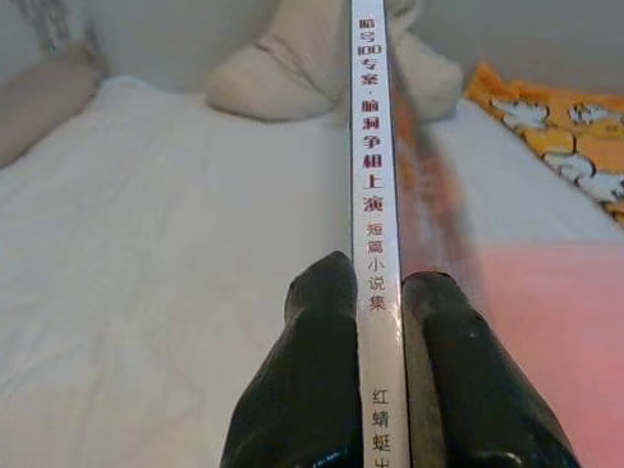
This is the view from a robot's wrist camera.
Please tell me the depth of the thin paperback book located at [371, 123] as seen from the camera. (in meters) 0.113 metres
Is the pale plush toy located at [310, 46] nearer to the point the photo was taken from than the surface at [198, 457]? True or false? false
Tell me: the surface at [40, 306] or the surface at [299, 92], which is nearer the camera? the surface at [40, 306]
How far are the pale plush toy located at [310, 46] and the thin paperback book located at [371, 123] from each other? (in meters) 0.850 metres
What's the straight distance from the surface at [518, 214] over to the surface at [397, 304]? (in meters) 0.612 metres
